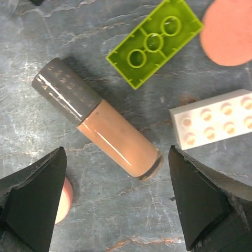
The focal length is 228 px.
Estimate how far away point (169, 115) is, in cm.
19.7
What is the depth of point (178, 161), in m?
0.125
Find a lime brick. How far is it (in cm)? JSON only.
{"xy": [154, 42], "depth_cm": 16.2}
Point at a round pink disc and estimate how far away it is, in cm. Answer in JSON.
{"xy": [235, 31], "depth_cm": 17.0}
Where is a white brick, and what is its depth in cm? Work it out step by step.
Position in the image: (214, 118)
Edge pixels: (210, 97), (222, 139)
Size in the image = √((222 - 210)² + (139 - 97)²) = 44 px
Physical size ≈ 3.5 cm
Depth = focal length × physical size / size in the image = 228 × 3.5 / 44 = 18.1 cm
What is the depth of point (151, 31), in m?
0.160
